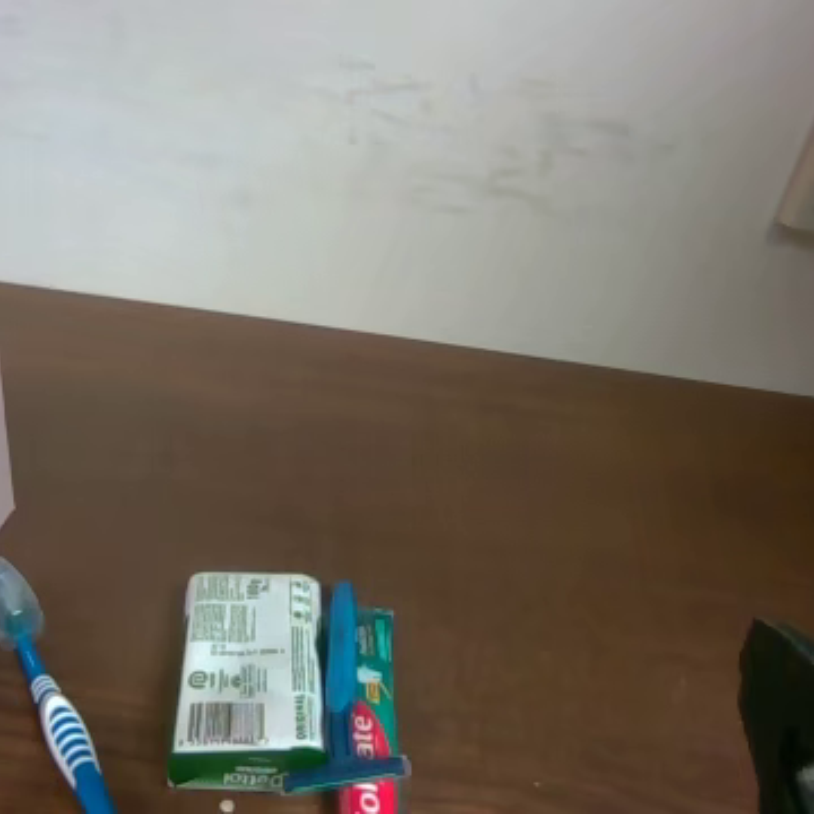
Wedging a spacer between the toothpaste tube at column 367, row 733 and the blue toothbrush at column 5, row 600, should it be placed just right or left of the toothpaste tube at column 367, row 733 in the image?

Left

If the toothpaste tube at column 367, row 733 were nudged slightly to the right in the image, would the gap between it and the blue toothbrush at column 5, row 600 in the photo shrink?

No

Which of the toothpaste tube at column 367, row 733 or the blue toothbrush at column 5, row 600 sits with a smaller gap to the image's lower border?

The toothpaste tube

